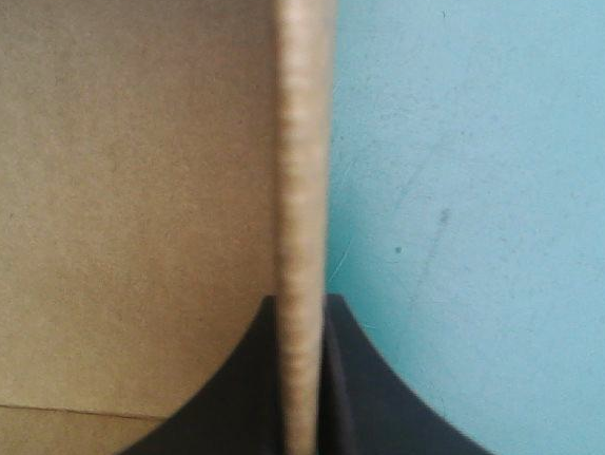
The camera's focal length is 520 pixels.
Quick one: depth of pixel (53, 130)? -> 6.1in.
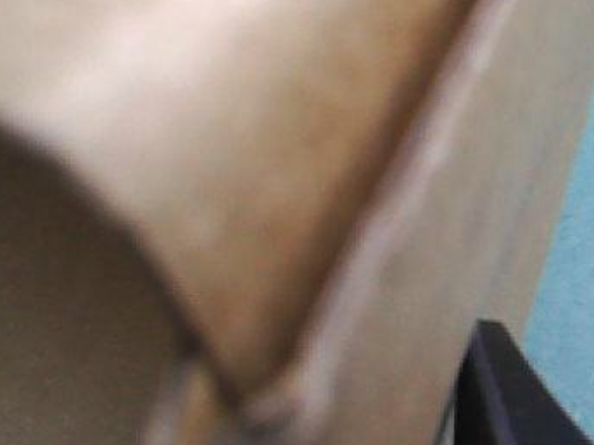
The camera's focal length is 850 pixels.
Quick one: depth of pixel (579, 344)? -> 8.9in.
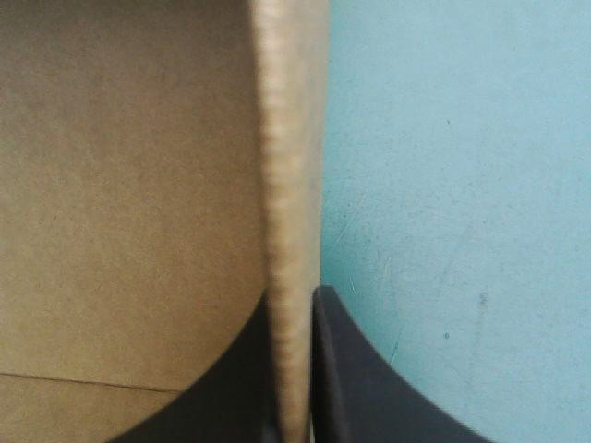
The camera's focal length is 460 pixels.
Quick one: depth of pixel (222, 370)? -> 3.1in.
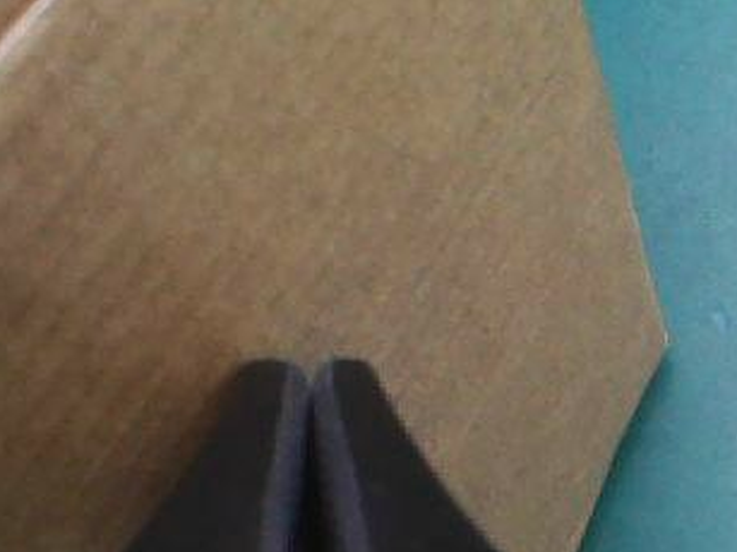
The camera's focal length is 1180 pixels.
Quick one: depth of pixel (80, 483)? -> 4.2in.
